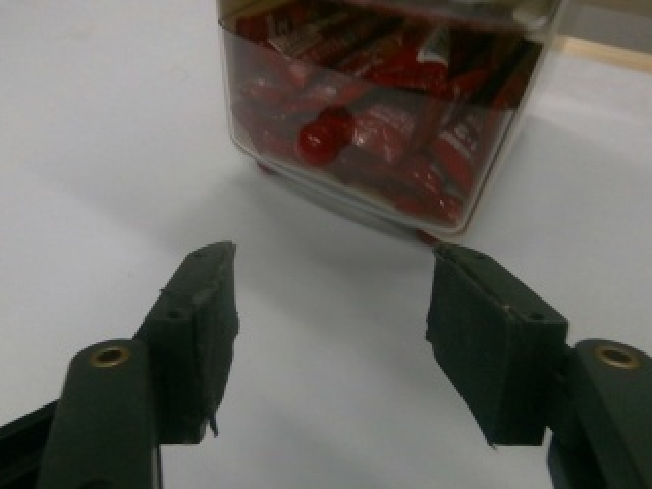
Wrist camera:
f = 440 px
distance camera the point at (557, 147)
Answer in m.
Maybe 0.274 metres.
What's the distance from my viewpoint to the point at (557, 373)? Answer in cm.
Estimated at 7.4 centimetres.
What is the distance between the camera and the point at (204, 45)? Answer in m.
It's roughly 0.339 metres from the lens.
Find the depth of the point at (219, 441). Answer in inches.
Approximately 5.8 inches.
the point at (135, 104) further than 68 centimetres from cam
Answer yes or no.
no
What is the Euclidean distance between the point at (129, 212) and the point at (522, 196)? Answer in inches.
Straight line: 8.1 inches.
